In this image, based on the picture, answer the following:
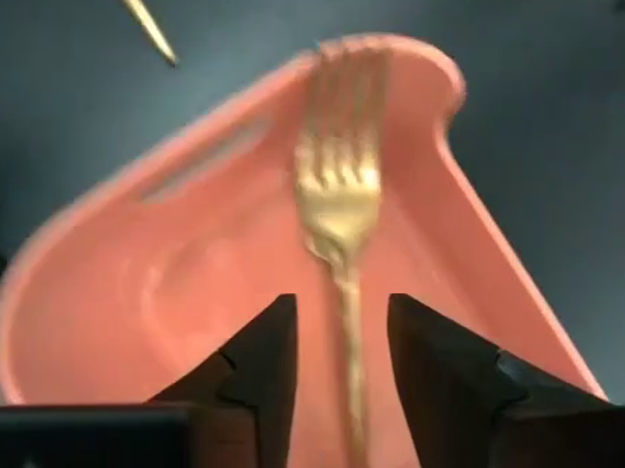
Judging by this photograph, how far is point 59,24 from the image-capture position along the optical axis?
0.181m

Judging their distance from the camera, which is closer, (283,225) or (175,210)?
(175,210)

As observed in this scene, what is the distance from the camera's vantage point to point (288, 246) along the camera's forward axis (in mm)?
188

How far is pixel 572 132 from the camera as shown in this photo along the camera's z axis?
21.6 centimetres

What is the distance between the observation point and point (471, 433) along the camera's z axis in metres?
0.066

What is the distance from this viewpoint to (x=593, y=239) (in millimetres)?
219

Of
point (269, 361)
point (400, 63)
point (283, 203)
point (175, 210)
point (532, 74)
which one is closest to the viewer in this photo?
point (269, 361)

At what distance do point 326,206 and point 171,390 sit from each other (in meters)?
0.111

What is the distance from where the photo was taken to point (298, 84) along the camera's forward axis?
13.3cm

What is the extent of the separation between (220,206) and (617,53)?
202mm

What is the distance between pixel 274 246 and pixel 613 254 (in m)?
0.164

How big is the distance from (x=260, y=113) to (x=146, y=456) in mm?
119

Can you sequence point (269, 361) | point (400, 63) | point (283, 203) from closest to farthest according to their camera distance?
point (269, 361), point (400, 63), point (283, 203)

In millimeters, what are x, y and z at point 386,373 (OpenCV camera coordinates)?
(32, 60, 194)

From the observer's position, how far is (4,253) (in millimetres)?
178

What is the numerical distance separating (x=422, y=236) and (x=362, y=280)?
3.2cm

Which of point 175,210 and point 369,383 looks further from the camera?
point 369,383

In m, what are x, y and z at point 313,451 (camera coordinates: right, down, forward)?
(0.000, 0.092, 0.190)

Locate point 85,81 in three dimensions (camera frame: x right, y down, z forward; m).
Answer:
(-0.093, -0.063, 0.183)

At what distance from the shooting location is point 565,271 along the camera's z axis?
217 mm

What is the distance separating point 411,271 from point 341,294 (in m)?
0.033

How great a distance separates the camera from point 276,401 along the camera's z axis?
0.069 m
